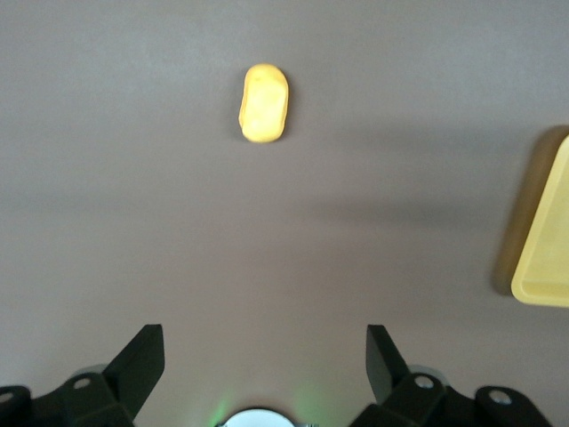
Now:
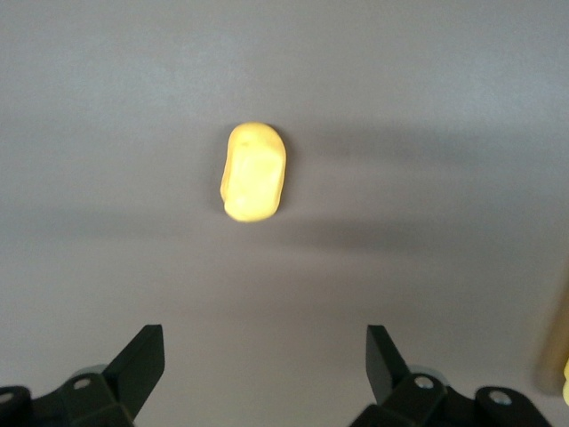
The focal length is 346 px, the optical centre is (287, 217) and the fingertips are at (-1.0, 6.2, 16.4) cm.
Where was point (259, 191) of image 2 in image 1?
[268, 116]
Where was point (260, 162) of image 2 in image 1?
[269, 93]
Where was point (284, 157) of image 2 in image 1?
[287, 90]
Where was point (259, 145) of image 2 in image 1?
[268, 79]
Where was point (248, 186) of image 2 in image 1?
[260, 112]
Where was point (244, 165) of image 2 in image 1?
[256, 95]
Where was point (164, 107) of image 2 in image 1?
[195, 54]
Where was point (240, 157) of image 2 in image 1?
[254, 89]
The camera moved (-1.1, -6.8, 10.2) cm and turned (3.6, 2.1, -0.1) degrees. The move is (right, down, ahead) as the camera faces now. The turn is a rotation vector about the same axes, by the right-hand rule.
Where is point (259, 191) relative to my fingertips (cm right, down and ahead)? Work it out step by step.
Match in image 1: (268, 116)
Lens distortion: small
With the camera's turn undone = (268, 116) rotated by (-3.6, -2.1, 0.1) degrees = (256, 139)
Parallax in y = 139 - 191 = -52 px
Pixels from centre = 139 - 217 = -78 px
Depth = (focal length * move down - pixels from centre * move ahead) / parallax = (346 * (-6.8) - (-78) * 10.2) / (-52) = (-2352.8 - (-795.6)) / (-52) = -1557.2 / (-52) = 29.9 cm
Right of the camera = (x - centre x) * depth / focal length = (259 - 287) * 29.9 / 346 = -2.4 cm
Down from the camera = (y - centre y) * depth / focal length = (191 - 217) * 29.9 / 346 = -2.2 cm
Offset = (right, down, depth) - fingertips = (-2.4, -2.2, 29.9) - (-1.0, 6.2, 16.4) = (-1.4, -8.4, 13.5) cm
Is that point where the fingertips would close? no
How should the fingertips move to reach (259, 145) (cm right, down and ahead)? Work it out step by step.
Match in image 1: (268, 79)
Lens distortion: small
With the camera's turn undone = (268, 79) rotated by (-3.6, -2.1, 0.1) degrees = (256, 103)
Parallax in y = 103 - 145 = -42 px
Pixels from centre = 103 - 217 = -114 px
Depth = (focal length * move down - pixels from centre * move ahead) / parallax = (346 * (-6.8) - (-114) * 10.2) / (-42) = (-2352.8 - (-1162.8)) / (-42) = -1190 / (-42) = 28.3 cm
Right of the camera = (x - centre x) * depth / focal length = (259 - 287) * 28.3 / 346 = -2.3 cm
Down from the camera = (y - centre y) * depth / focal length = (145 - 217) * 28.3 / 346 = -5.9 cm
Offset = (right, down, depth) - fingertips = (-2.3, -5.9, 28.3) - (-1.0, 6.2, 16.4) = (-1.3, -12.1, 11.9) cm
Is that point where the fingertips would close? no
